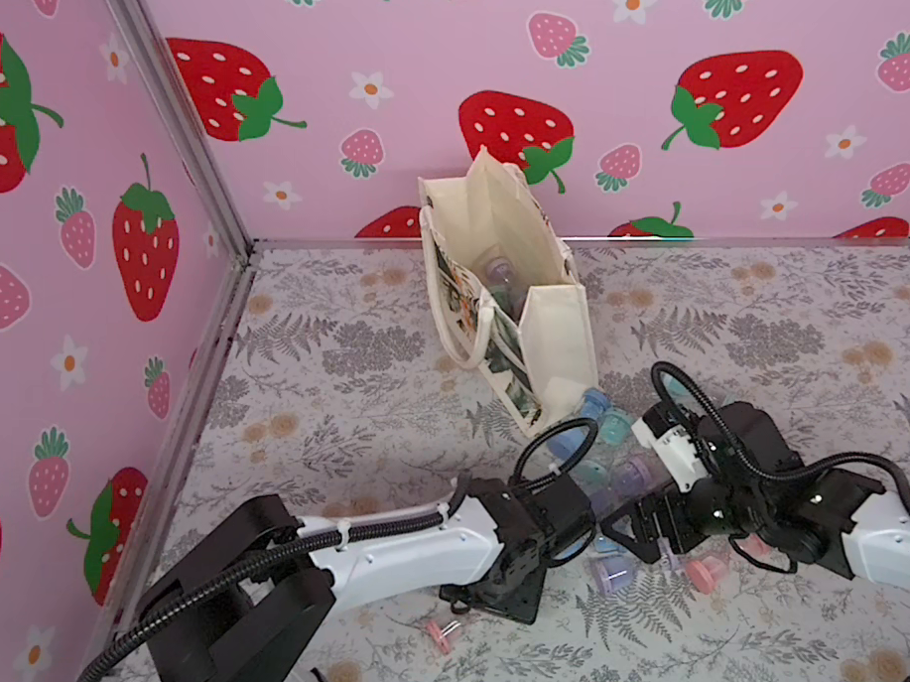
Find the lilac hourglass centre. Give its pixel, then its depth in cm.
(612, 574), 84.7 cm
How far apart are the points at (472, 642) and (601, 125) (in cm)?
73.7
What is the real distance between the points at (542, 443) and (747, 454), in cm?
26.1
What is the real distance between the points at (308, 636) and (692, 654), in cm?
52.6
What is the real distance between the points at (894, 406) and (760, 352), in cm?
19.9
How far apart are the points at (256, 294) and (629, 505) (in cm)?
74.5
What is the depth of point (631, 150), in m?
1.141
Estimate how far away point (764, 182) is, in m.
1.187
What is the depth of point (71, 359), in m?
0.839
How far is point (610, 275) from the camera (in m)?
1.199
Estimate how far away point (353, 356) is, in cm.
109.1
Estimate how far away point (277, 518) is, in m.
0.479
